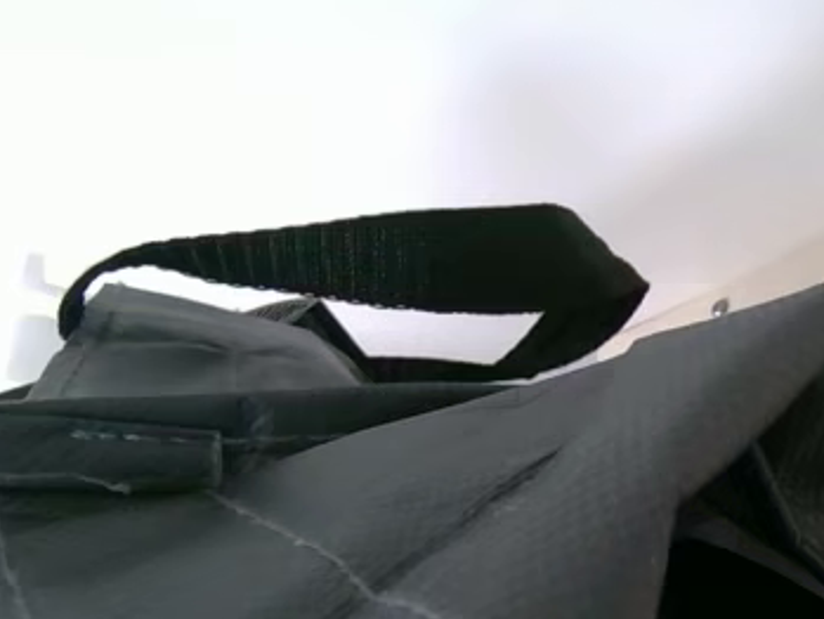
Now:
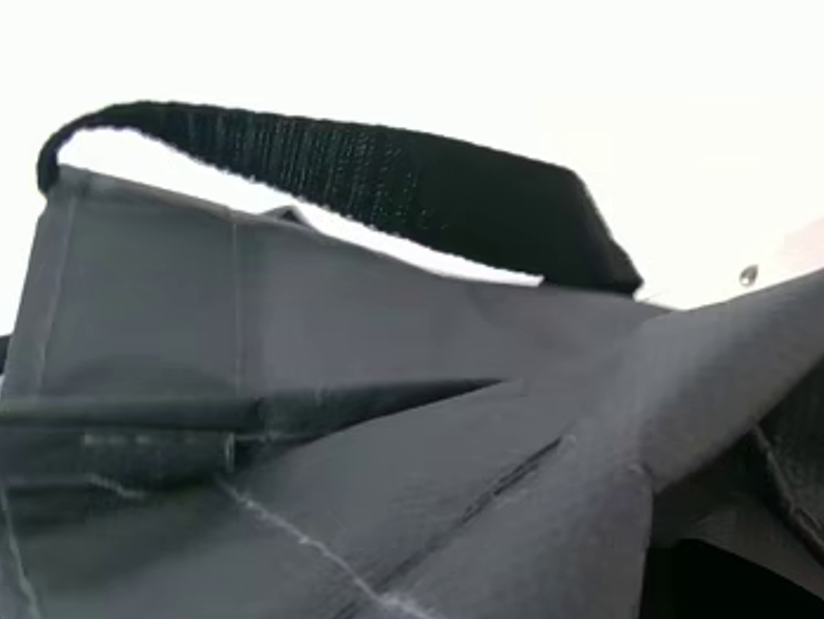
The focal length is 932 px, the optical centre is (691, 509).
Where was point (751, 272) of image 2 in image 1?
[723, 305]
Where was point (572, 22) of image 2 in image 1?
[527, 71]
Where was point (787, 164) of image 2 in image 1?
[747, 198]
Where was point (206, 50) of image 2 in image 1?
[169, 108]
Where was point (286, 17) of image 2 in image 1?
[247, 75]
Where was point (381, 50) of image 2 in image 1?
[341, 103]
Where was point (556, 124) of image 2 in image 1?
[517, 167]
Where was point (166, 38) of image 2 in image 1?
[129, 98]
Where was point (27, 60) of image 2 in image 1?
out of view
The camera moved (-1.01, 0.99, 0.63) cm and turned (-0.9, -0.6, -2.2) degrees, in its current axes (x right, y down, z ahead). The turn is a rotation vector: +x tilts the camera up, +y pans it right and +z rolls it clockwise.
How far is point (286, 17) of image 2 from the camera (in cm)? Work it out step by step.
Same point in image 1: (247, 75)
Lens distortion: small
Without the rotation = (247, 75) rotated by (0.9, 0.6, 2.2) degrees = (273, 43)
Disparity in y = 43 - 17 = 26 px
Pixels from centre = 43 - 509 = -466 px
Depth = (focal length * move down - pixels from centre * move ahead) / disparity = (932 * 0.99 - (-466) * 0.63) / 26 = (922.68 - (-293.58)) / 26 = 1216.26 / 26 = 46.8 cm
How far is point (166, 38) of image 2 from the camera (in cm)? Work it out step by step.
Same point in image 1: (129, 98)
Lens distortion: too large to triangulate
Depth by eye ~ 48.9 cm
